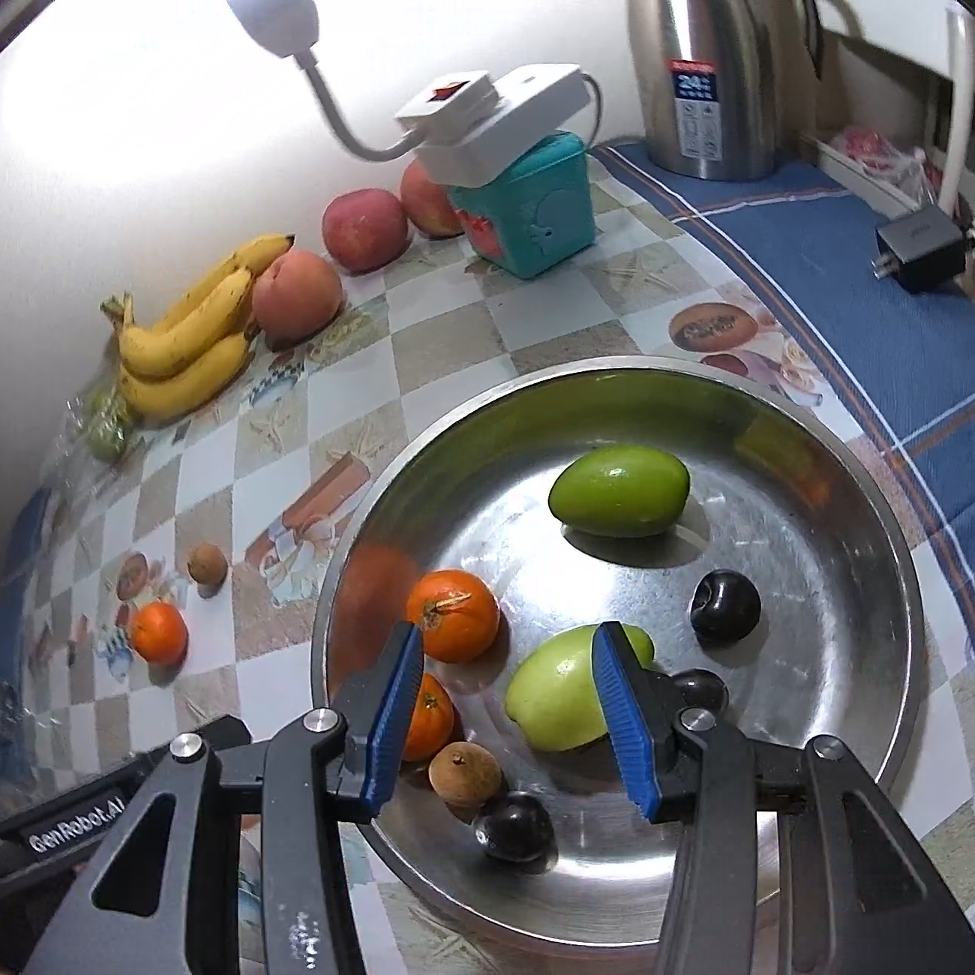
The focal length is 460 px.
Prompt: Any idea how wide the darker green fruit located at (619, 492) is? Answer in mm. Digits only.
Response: 35

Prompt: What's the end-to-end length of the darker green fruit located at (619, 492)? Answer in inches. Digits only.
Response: 2.1

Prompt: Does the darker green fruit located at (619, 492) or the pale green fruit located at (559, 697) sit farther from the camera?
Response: darker green fruit

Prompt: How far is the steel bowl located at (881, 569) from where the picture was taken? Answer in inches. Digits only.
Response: 5.0

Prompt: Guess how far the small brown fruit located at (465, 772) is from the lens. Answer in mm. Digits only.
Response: 146

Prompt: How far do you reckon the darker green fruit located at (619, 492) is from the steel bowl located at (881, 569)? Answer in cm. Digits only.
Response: 10.8

